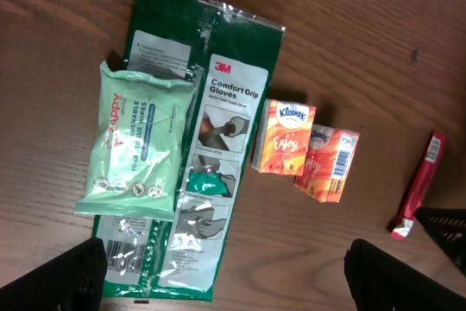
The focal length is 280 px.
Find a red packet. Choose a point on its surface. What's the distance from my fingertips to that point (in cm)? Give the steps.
Where the fingertips would meet: pixel (221, 255), depth: about 9.5 cm
Red packet: pixel (433, 151), depth: about 37.2 cm
Ahead = object depth - fingertip depth = 37.2 - 9.5 = 27.7 cm
Right of the fingertips: about 28.1 cm
Down from the fingertips: about -4.0 cm
Straight-line distance = sqrt(ahead^2 + right^2 + down^2) = sqrt(27.7^2 + 28.1^2 + (-4.0)^2) = 39.7 cm
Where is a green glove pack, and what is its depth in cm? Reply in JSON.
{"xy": [199, 42], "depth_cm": 25.4}
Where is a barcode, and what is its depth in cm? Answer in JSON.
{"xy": [124, 253], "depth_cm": 27.4}
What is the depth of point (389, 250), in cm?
40.1
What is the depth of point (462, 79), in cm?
37.0
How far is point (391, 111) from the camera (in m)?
0.347
